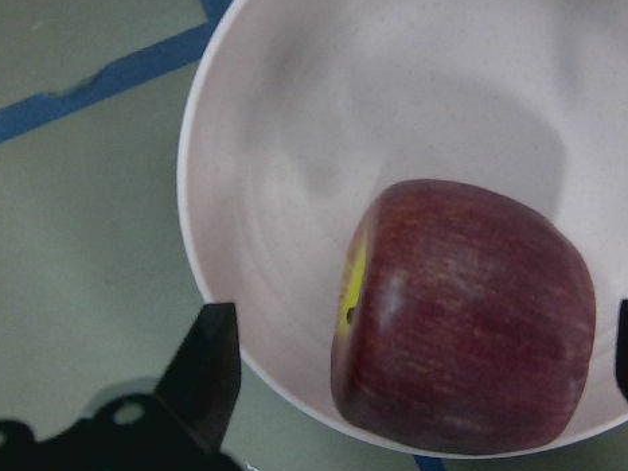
**how far to strafe and how far to raise or lower to aim at the bowl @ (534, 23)
(Unit: inches)**
Relative to where the gripper currently aims, the bowl lies 1.4 inches right and 2.9 inches up.

**How far is the apple displaced sideways from the gripper fingers in inches?**
Lining my fingers up with the apple takes a sideways move of 0.3 inches right.

**I need the approach-axis distance from the fingertips to the bowl. (Unit: inches)**
The axial distance from the jaws to the bowl is 2.3 inches.

